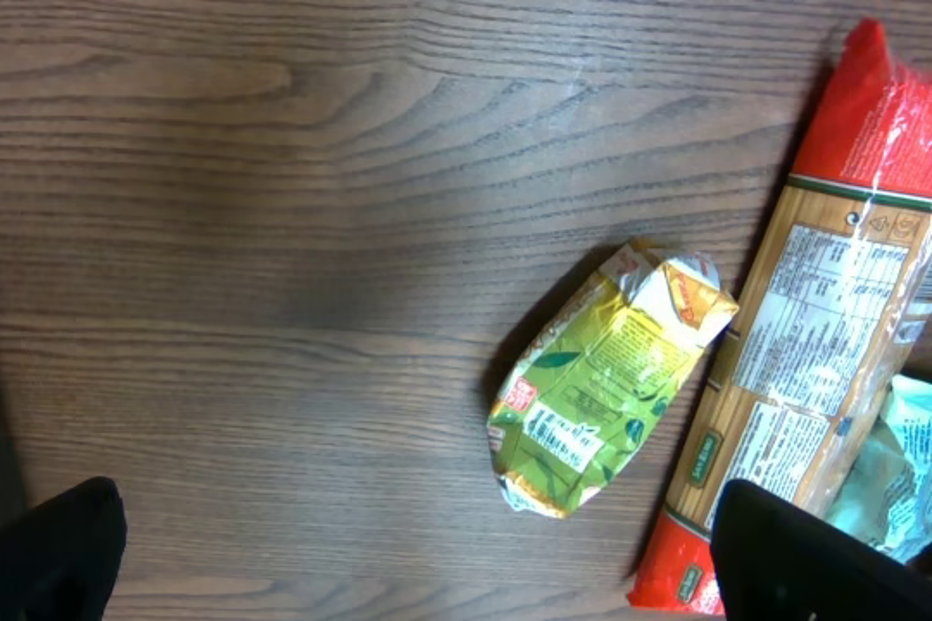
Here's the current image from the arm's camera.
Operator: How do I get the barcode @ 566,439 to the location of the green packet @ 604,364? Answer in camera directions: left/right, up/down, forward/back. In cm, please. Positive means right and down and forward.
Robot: [+1.2, -3.6, -1.8]
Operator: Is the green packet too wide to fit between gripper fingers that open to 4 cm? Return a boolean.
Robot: true
